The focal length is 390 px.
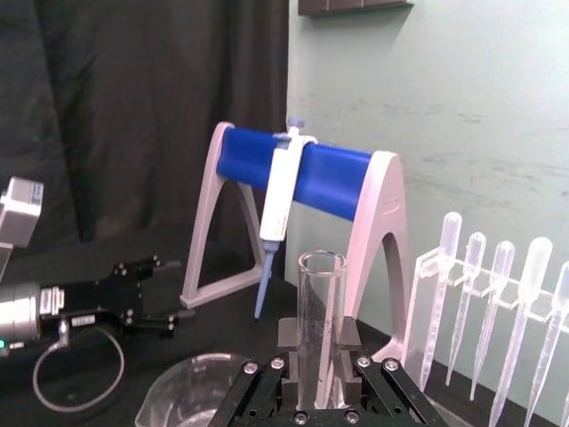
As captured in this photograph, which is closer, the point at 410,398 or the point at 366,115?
the point at 410,398

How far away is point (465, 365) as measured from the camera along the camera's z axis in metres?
0.795

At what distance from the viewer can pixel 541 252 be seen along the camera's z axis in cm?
28.3

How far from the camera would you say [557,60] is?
0.567 meters

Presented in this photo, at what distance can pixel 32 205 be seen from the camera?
0.307 metres

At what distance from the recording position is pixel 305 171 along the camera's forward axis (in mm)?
438

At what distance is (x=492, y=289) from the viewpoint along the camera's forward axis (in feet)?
1.043

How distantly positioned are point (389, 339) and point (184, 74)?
65.3 cm

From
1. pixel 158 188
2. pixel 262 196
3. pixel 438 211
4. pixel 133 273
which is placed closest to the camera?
pixel 133 273

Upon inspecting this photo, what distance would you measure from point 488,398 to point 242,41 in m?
0.786

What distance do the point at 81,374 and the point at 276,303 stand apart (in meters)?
0.284

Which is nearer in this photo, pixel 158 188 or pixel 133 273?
pixel 133 273

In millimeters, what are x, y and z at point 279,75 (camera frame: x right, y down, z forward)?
(-11, -322, 903)

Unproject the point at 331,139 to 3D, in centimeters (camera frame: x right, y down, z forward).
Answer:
(10.9, -17.5, 91.1)

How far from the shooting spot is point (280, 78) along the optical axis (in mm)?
909

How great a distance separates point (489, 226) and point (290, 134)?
1.554 feet

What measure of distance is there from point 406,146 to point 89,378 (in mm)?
661

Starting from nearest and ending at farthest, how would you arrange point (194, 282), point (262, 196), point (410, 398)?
1. point (410, 398)
2. point (194, 282)
3. point (262, 196)

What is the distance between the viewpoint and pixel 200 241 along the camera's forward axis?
23.46 inches

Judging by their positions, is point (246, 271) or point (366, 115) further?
point (366, 115)

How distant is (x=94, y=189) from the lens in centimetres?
79.9

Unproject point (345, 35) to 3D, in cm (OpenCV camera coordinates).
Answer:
(12.9, -37.6, 80.9)

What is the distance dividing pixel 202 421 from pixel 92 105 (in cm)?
63.7
